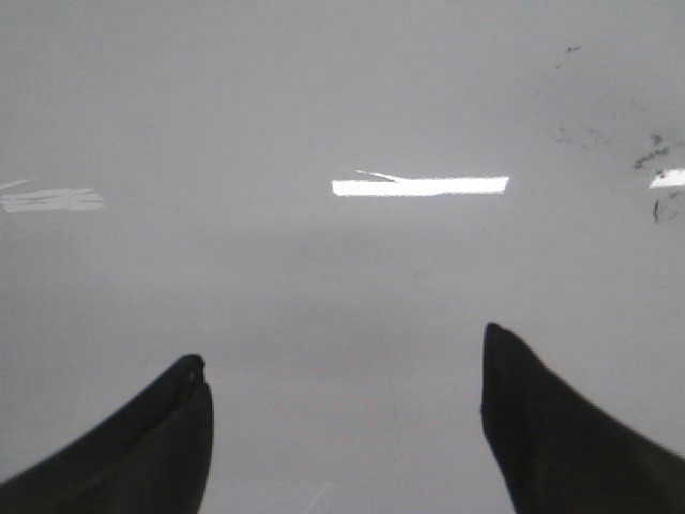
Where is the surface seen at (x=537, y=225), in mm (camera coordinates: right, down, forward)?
(129, -12, 345)

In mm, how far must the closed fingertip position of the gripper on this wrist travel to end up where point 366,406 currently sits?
254

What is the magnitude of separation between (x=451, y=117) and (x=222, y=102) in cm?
15.5

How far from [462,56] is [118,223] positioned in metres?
0.262

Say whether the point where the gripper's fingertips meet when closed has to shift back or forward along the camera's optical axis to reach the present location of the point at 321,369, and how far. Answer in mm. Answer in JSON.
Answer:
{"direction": "forward", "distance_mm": 243}

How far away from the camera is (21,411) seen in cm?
40.1

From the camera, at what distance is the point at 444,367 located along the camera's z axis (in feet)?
1.156

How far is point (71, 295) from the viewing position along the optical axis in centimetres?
38.8

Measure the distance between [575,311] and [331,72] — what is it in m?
0.225

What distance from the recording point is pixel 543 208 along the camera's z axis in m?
0.344

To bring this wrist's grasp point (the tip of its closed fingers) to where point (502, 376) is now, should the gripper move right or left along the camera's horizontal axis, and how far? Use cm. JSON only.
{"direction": "right", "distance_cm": 2.9}

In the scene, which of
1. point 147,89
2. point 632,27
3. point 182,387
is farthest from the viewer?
point 147,89

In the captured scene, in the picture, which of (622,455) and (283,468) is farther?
(283,468)

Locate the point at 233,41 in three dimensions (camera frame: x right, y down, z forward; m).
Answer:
(-0.072, -0.138, 0.361)

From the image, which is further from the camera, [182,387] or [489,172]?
[489,172]

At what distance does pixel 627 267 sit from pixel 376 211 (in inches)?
6.50

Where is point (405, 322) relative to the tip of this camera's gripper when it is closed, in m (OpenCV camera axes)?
(0.041, 0.021, 0.237)

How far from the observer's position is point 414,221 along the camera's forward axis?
1.151 ft

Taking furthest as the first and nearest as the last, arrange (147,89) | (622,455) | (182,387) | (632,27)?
(147,89) → (632,27) → (182,387) → (622,455)

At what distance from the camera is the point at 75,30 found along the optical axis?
37.2 cm

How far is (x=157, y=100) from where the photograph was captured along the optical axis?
36.8cm

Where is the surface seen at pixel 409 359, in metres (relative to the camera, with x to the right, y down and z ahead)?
(0.047, 0.077, 0.354)

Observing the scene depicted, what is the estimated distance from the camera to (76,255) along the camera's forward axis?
15.17 inches

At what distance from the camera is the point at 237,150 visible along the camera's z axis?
0.363 meters

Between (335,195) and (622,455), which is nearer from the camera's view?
(622,455)

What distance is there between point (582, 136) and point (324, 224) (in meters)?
0.176
